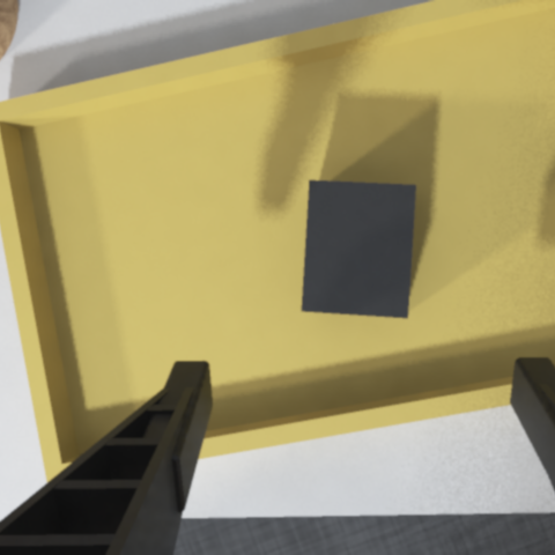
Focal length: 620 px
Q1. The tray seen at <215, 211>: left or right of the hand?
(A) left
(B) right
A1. (A) left

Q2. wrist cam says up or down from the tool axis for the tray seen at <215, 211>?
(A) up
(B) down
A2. (A) up

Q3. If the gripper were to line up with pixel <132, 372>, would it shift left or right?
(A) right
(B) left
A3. (B) left

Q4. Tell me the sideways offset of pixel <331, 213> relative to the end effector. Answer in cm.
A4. 0.6 centimeters to the left

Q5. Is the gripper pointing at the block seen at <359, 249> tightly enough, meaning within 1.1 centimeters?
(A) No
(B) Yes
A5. (A) No

